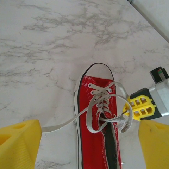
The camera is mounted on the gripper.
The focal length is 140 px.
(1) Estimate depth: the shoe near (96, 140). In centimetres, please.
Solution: Approximately 21.7 cm.
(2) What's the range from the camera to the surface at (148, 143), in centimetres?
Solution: Approximately 8.1 cm.
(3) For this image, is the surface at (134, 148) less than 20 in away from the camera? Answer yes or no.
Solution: Yes.
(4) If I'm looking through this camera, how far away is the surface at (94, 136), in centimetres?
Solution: Approximately 22.1 cm.
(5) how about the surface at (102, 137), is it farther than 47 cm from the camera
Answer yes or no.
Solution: No.
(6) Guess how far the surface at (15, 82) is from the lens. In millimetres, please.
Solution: Approximately 272 mm.
